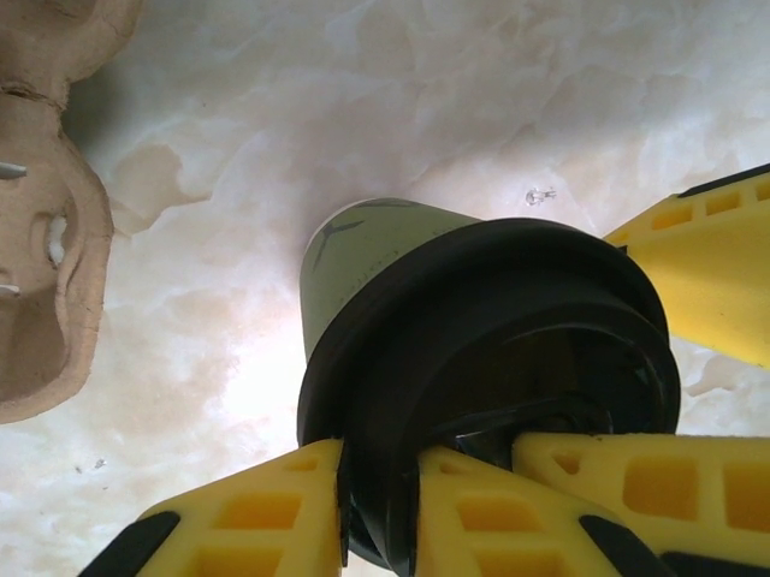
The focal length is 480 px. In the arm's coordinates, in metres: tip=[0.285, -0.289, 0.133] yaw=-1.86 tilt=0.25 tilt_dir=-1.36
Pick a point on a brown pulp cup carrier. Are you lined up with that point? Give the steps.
Brown pulp cup carrier: at (57, 42)
Where the gripper would land: (381, 465)
Gap right in the picture ≈ -0.071 m
Gap up in the picture ≈ 0.084 m
Picture right, in the arm's axes = (cos(yaw), sin(yaw)) = (cos(-1.86), sin(-1.86)) = (-0.285, -0.958)
Picture up, in the arm's axes = (-sin(yaw), cos(yaw)) = (0.958, -0.285)
Move = gap right · picture right + gap up · picture up = -0.071 · (-0.285, -0.958) + 0.084 · (0.958, -0.285) = (0.101, 0.044) m
Goal = tip + move = (0.285, -0.289) + (0.101, 0.044) = (0.386, -0.245) m
Length of the move = √(0.101² + 0.044²) = 0.110 m
Lined up (within 0.02 m)? 0.110 ≥ 0.02, so no
